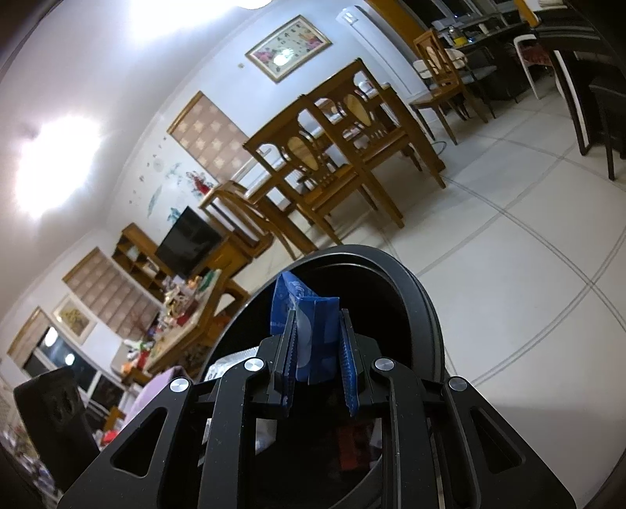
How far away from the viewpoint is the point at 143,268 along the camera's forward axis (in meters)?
3.670

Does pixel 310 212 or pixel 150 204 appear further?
pixel 150 204

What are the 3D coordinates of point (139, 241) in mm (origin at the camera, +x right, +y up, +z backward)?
(-3136, 352, -3511)

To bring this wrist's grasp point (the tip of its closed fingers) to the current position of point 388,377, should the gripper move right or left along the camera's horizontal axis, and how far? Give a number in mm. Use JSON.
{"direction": "right", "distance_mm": 23}

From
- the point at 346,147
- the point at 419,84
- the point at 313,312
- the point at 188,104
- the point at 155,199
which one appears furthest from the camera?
the point at 155,199

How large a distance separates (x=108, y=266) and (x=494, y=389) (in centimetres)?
534.7

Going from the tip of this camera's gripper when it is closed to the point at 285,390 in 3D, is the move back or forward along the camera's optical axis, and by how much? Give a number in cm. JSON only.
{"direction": "back", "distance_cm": 5.7}

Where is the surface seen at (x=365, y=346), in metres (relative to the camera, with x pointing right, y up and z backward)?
(0.020, -0.034, -0.092)

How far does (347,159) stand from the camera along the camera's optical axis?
4.441 feet

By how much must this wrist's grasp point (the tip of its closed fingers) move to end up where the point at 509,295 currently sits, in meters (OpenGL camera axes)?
(0.778, -0.101, -0.605)

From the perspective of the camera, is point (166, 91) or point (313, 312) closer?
point (313, 312)

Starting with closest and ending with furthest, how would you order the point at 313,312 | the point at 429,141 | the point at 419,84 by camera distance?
the point at 313,312 → the point at 429,141 → the point at 419,84

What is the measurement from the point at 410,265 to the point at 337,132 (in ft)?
2.833

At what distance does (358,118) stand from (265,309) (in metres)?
1.419

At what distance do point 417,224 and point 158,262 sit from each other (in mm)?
4072

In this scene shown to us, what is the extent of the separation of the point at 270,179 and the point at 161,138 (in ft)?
8.963

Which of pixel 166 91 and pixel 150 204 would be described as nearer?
pixel 166 91

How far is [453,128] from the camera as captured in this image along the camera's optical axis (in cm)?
197.3

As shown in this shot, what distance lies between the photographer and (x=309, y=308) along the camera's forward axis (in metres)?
0.106

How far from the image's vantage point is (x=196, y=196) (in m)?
3.453

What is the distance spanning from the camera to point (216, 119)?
2.875m

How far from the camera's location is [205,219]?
3.394m

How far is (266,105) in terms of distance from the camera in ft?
9.255

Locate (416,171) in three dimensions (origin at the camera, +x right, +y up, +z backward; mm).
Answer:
(902, 793, -1903)

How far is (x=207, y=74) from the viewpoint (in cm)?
246.7

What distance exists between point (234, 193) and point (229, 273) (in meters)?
1.688

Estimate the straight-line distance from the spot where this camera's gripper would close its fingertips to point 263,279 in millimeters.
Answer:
2596
